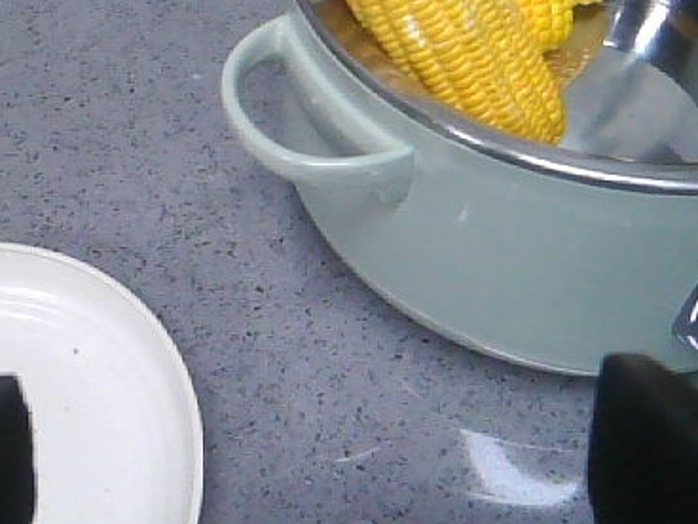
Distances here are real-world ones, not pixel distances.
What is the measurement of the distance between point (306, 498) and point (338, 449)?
2.2cm

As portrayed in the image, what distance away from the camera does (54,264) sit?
372 mm

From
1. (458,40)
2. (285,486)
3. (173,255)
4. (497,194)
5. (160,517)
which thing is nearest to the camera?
(497,194)

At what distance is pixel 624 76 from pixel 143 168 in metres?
0.222

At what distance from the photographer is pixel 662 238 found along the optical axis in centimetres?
27.5

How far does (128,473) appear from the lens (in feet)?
1.133

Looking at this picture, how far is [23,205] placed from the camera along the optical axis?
1.371 feet

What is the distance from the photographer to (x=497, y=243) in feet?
0.966

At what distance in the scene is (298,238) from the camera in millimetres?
410

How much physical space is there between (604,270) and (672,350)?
0.166ft

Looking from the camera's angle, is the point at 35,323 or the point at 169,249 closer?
the point at 35,323

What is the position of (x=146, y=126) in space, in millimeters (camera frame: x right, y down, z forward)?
(-97, -65, 443)

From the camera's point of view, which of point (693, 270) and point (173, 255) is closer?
point (693, 270)

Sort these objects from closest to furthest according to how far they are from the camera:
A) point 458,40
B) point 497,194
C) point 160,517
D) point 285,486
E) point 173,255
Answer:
1. point 497,194
2. point 458,40
3. point 160,517
4. point 285,486
5. point 173,255

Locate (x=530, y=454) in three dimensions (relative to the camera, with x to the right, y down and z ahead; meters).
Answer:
(0.067, 0.071, 0.360)

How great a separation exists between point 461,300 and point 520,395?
66 mm

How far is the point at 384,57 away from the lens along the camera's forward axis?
298mm

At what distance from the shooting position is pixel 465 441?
36.2 cm

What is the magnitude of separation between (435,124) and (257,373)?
0.484 ft

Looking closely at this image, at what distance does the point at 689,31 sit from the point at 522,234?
19.0 cm

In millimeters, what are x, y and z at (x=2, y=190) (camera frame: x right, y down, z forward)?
(-157, -32, 422)

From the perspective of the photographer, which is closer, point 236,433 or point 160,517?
point 160,517

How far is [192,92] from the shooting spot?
45.6cm
